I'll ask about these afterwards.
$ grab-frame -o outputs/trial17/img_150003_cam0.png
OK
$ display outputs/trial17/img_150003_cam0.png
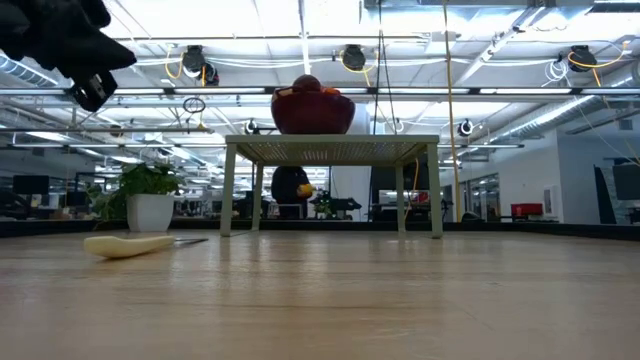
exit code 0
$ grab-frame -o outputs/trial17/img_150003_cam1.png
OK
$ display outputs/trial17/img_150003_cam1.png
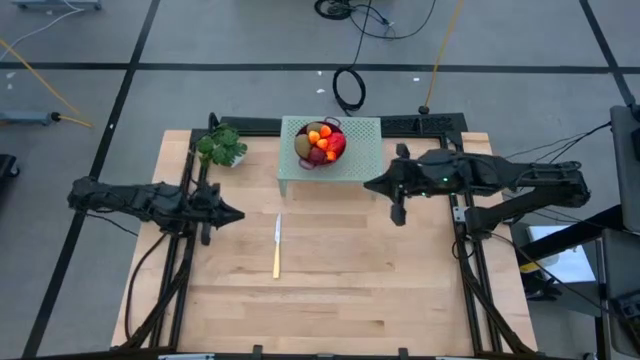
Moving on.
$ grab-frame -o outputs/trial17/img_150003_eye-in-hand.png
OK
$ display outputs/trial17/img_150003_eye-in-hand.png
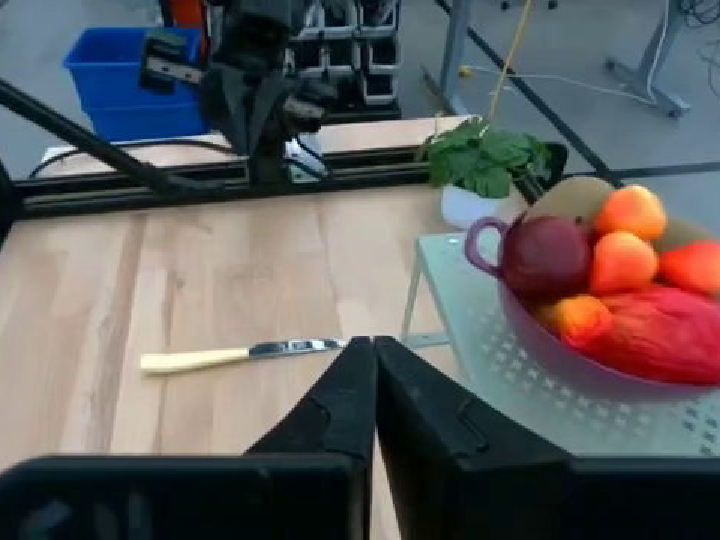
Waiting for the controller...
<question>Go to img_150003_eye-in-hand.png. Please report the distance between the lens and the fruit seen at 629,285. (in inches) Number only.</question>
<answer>10.1</answer>
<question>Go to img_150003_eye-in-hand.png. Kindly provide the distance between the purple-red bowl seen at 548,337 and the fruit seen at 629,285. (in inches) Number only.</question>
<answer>2.0</answer>
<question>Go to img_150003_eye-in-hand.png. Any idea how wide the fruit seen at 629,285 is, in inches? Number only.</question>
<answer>1.3</answer>
